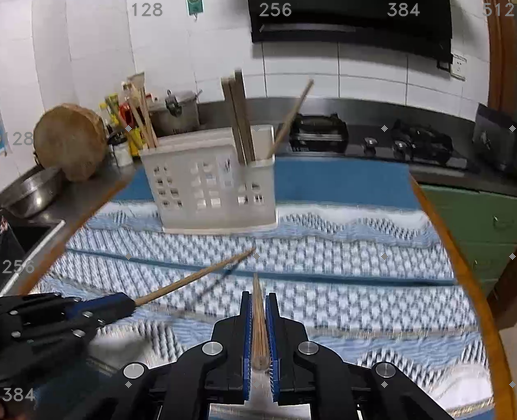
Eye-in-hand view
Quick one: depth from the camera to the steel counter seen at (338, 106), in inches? 40.5
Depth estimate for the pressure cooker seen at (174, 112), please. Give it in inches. 33.8
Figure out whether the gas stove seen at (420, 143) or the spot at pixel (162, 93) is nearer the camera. gas stove seen at (420, 143)
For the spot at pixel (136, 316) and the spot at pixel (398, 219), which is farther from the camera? spot at pixel (398, 219)
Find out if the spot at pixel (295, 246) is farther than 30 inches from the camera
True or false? False.
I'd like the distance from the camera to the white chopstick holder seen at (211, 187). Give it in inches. 13.8
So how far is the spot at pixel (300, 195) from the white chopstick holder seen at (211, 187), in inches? 7.2
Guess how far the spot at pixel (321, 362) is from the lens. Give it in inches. 2.6
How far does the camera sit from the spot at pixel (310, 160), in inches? 21.8
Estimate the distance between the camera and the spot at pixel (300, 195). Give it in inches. 18.2
